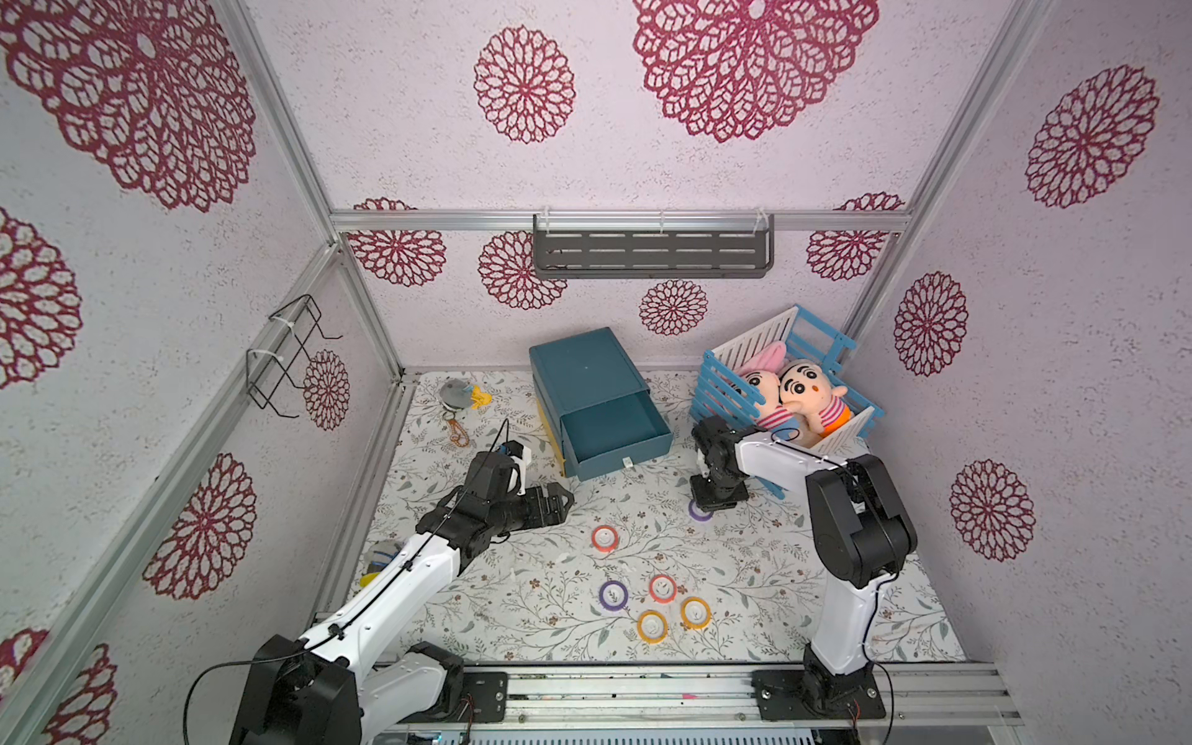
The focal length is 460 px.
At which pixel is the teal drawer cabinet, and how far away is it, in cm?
(598, 410), 86.4 cm
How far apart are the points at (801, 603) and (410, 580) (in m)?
0.701
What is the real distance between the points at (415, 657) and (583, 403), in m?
0.481
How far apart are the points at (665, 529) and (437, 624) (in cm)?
46.8
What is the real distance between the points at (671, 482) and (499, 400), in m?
0.479
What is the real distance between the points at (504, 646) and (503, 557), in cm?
16.3
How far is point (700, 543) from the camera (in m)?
0.930
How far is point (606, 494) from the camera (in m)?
1.006
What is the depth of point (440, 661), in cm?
65.1
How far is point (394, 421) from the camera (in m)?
1.162
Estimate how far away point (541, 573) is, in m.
0.892
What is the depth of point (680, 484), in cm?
102.0
